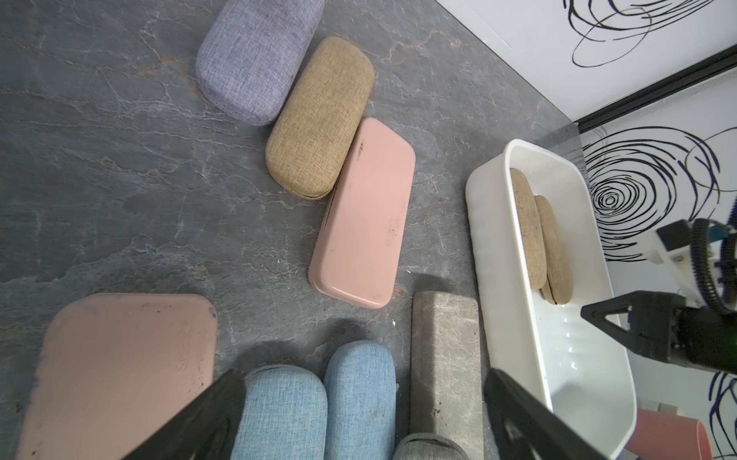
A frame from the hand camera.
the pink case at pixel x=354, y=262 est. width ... 3 inches.
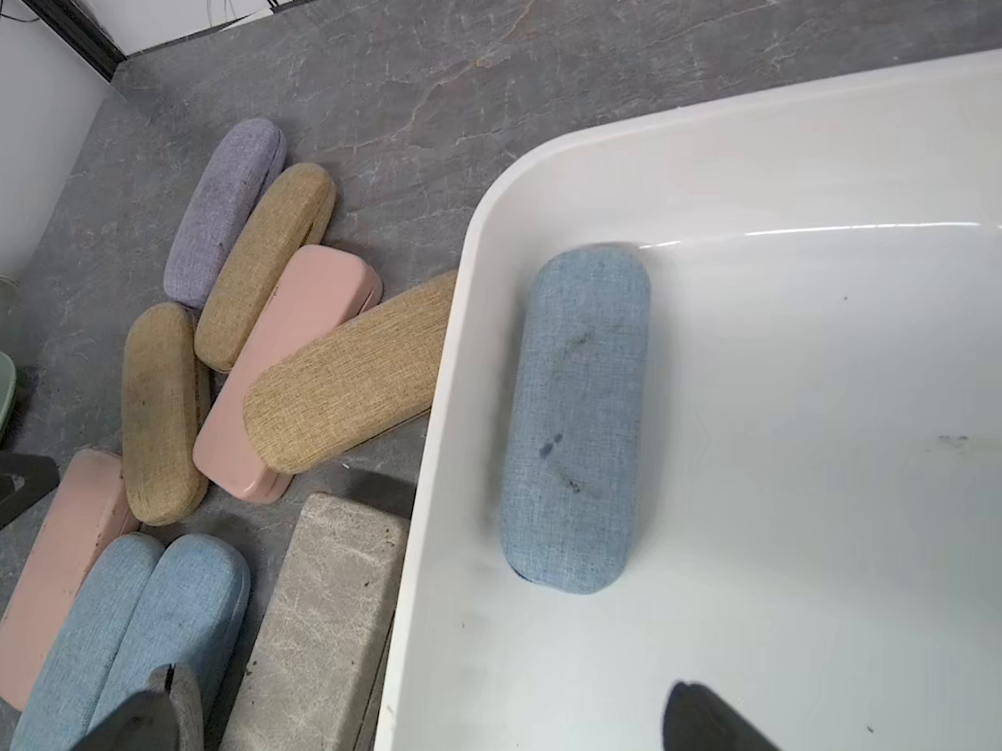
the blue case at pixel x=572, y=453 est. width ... 2 inches.
